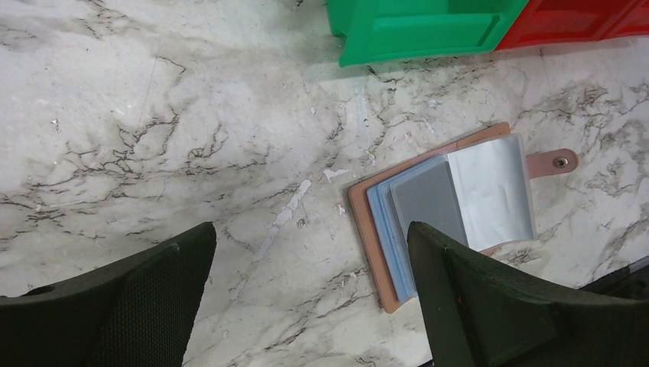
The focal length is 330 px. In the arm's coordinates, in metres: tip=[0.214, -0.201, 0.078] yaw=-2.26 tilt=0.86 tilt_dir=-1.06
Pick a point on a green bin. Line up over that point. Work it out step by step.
Green bin: pixel (392, 30)
Where the gripper would land: (271, 207)
Gap right in the picture ≈ 0.058 m
Gap up in the picture ≈ 0.104 m
Picture right, in the arm's axes = (cos(yaw), sin(yaw)) = (cos(-2.26), sin(-2.26)) = (-0.636, -0.772)
Picture up, in the arm's axes = (-sin(yaw), cos(yaw)) = (0.772, -0.636)
Move = gap right × picture right + gap up × picture up = 0.058 × (-0.636, -0.772) + 0.104 × (0.772, -0.636) = (0.043, -0.111) m
Target = tip + move = (0.214, -0.201) + (0.043, -0.111) = (0.257, -0.312) m
Length of the move = √(0.043² + (-0.111)²) = 0.119 m
Lined up before moving (within 0.02 m)? 0.119 ≥ 0.02, so no
